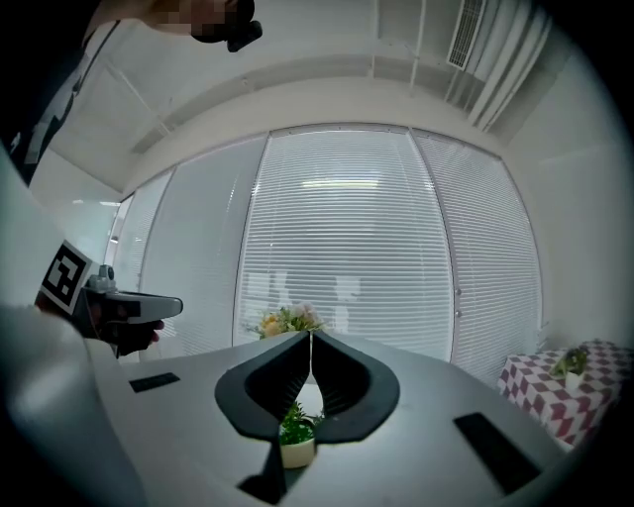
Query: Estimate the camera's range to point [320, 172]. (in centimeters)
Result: ~77.0 cm
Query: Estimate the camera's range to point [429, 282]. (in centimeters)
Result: ~56.4 cm
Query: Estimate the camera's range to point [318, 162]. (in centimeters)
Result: ~79.0 cm
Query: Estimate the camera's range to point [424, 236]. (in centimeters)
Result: ~61.4 cm
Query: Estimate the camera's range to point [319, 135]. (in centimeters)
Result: ~85.6 cm
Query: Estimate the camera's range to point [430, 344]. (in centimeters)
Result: ~50.0 cm
